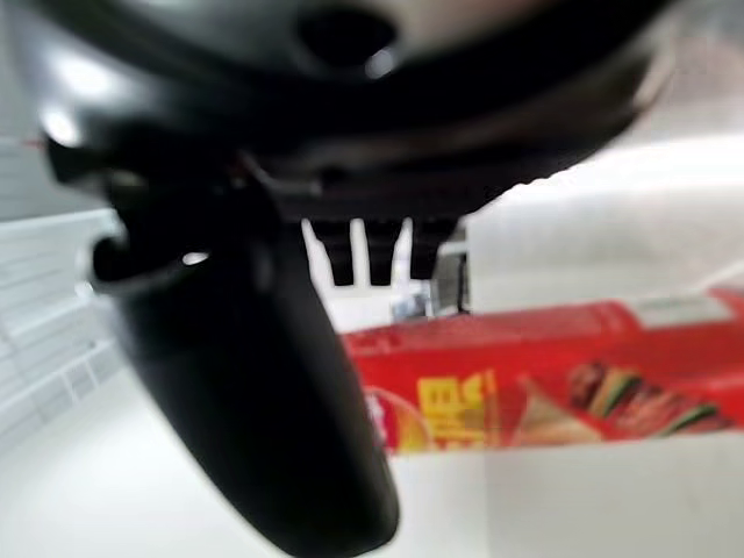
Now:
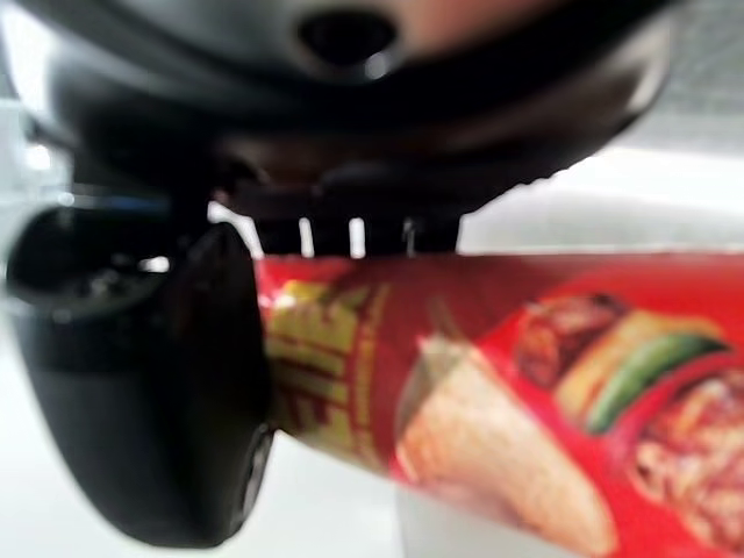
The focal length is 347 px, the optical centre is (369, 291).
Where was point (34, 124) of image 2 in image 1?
on the gripper
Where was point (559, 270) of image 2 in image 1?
[549, 378]
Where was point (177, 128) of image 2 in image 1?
on the gripper
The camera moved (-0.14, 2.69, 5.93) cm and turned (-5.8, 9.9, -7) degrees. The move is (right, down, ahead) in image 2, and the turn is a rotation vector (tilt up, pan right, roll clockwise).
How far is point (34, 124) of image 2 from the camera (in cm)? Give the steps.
Match in image 1: it moves with the camera, so can't triangulate
Depth ~ 5.1 cm
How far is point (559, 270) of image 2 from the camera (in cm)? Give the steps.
Match in image 1: (549, 378)
Lens distortion: small
Without the rotation = (549, 378) rotated by (5.8, -9.9, 7) degrees = (467, 353)
Disparity in x = 467 - 559 = -92 px
Pixels from centre = 467 - 369 = 98 px
Depth = (focal length * move right - pixels from centre * move ahead) / disparity = (347 * (-0.14) - 98 * 5.93) / (-92) = (-48.58 - 581.14) / (-92) = -629.72 / (-92) = 6.8 cm
